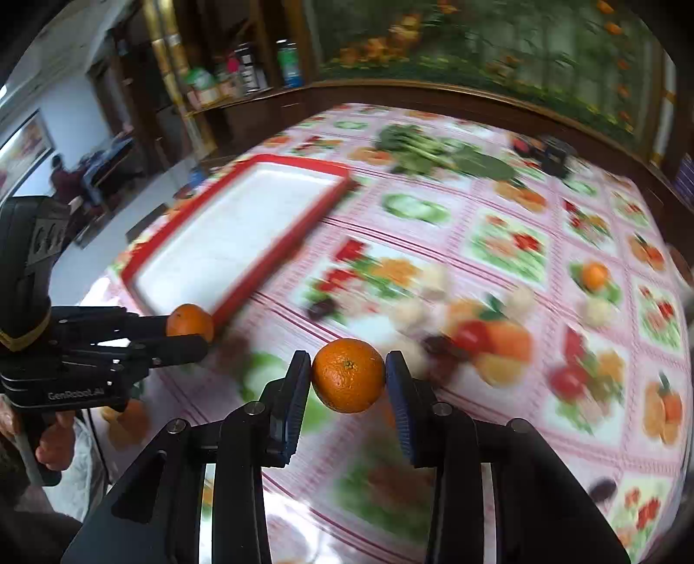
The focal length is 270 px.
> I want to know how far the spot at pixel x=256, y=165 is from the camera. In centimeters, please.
about 41.0 cm
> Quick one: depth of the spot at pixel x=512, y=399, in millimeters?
about 161 mm
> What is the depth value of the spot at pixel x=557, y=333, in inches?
about 7.2 in
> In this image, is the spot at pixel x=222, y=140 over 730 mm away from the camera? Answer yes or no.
yes
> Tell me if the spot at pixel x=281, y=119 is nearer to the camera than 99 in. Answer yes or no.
yes
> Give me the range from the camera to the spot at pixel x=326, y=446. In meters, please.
about 0.163 m
